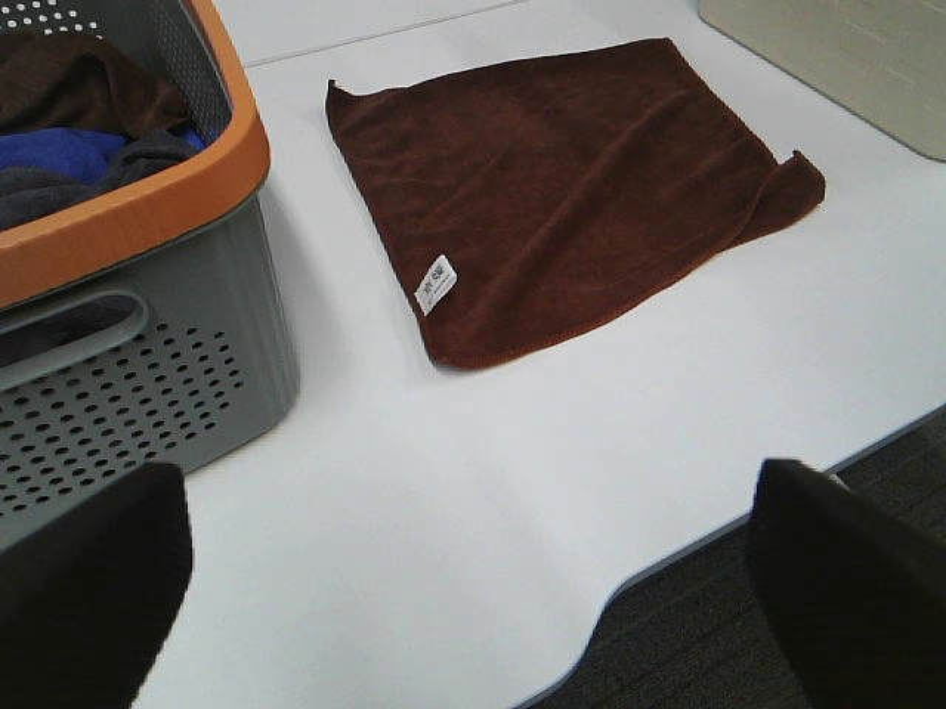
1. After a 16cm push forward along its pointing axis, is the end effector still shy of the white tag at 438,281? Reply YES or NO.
YES
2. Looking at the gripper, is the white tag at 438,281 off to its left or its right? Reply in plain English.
The side of the gripper that the white tag at 438,281 is on is the left.
